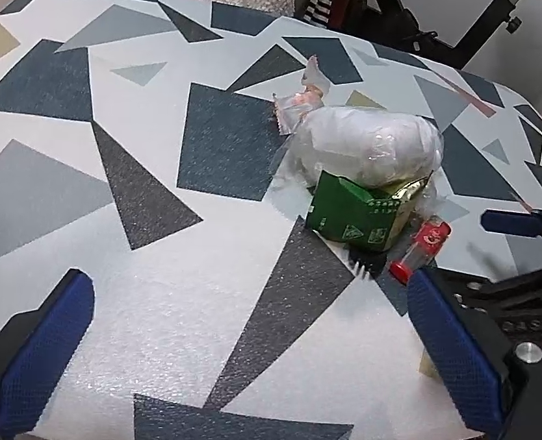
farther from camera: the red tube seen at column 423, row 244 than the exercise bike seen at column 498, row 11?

no

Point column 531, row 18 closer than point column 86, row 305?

no

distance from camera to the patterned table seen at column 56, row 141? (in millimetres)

approx. 275mm

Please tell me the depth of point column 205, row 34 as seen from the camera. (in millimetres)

approx. 460mm

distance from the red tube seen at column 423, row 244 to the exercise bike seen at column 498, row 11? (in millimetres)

approx. 972mm

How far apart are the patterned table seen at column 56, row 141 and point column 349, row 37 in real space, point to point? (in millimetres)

approx. 495mm

